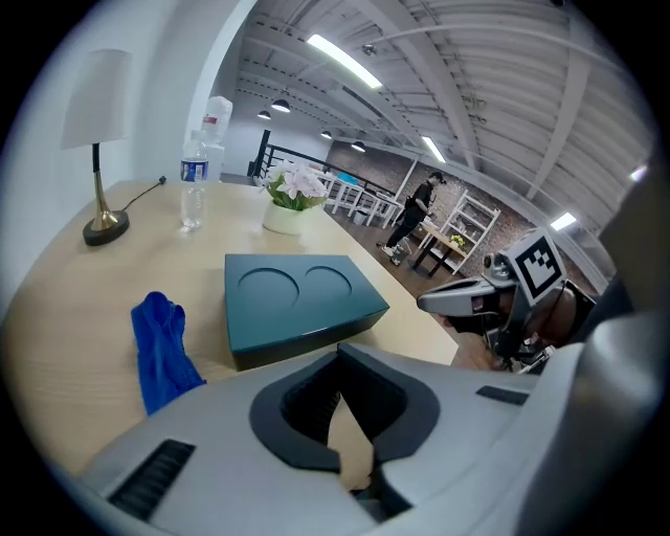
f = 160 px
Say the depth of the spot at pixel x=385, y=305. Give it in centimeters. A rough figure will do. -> 27 centimeters from the camera.
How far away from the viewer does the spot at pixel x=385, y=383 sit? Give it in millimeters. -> That's 65 millimeters.
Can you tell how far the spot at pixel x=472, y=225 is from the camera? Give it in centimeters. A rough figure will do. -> 330 centimeters from the camera.
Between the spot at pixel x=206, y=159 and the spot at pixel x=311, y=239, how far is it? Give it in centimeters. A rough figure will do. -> It's about 36 centimeters.
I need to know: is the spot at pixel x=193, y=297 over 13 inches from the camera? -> No.
